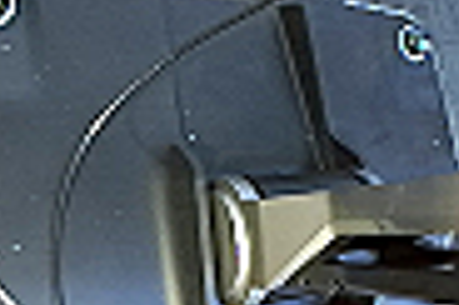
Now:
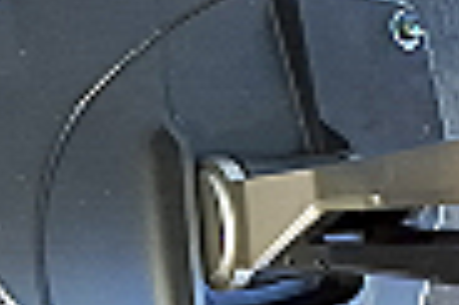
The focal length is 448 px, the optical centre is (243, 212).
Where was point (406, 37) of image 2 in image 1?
[413, 52]
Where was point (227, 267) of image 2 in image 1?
[241, 286]
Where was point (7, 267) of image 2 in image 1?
[22, 288]
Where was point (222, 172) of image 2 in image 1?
[236, 193]
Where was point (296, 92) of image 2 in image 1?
[306, 108]
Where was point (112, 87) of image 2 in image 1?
[123, 110]
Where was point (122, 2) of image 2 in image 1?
[134, 25]
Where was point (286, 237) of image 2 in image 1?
[301, 257]
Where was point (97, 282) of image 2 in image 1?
[112, 303]
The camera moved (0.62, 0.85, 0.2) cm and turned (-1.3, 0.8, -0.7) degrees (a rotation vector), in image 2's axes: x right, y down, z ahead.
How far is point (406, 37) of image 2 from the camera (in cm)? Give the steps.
Same point in image 1: (413, 52)
Lens distortion: small
With the camera's turn undone = (413, 52) rotated by (1.3, -0.8, 0.7) degrees = (409, 43)
Parallax in y = 43 - 37 = 6 px, too small to triangulate
Depth ≈ 64.0 cm
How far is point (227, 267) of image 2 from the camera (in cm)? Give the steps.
Same point in image 1: (241, 286)
Lens distortion: small
With the camera's turn undone = (241, 286) rotated by (1.3, -0.8, 0.7) degrees = (234, 276)
Parallax in y = 276 - 267 = 9 px, too small to triangulate
Depth ≈ 39.1 cm
